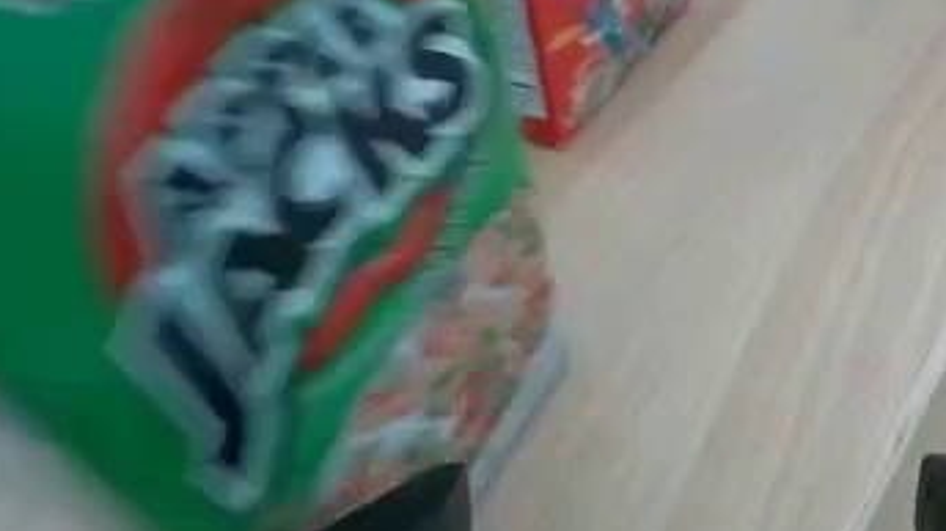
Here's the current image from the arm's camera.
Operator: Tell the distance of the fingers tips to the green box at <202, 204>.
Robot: 0.065 m
